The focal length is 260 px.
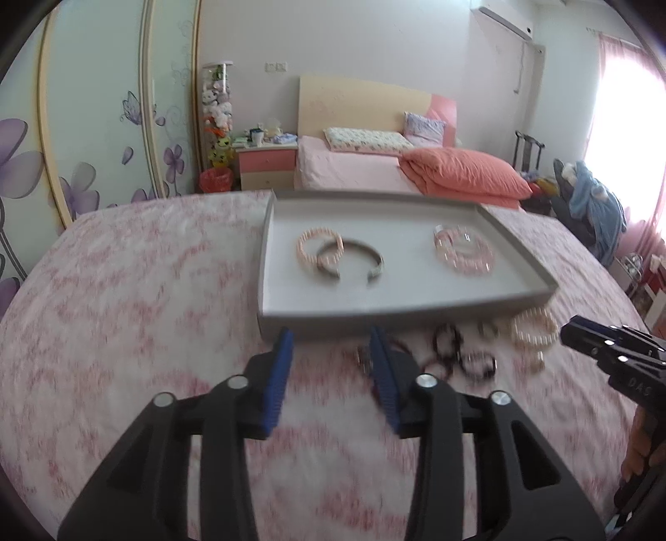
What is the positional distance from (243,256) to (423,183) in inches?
48.65

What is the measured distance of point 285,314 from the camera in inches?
6.38

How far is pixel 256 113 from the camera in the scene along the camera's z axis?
5.807 ft

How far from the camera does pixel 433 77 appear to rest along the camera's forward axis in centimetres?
171.3

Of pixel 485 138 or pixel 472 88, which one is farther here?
pixel 485 138

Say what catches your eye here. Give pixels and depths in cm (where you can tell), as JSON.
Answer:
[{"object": "grey tray", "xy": [267, 271]}, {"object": "bed", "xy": [146, 291], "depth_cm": 20.5}]

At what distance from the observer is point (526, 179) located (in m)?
1.753

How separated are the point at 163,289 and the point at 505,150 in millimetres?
3348

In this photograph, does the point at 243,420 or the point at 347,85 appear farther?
the point at 347,85

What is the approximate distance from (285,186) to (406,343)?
6.232 feet

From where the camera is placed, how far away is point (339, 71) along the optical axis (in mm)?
1638

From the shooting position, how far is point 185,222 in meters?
0.308

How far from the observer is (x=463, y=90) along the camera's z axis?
5.898 ft

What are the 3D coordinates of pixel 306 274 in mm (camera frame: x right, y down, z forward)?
(-24, 2, 243)

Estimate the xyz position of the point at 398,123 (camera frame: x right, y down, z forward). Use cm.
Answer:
(58.0, -129.9, 192.8)

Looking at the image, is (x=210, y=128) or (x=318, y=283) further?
(x=210, y=128)

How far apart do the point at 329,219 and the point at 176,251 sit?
194mm

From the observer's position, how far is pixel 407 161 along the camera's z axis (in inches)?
55.94
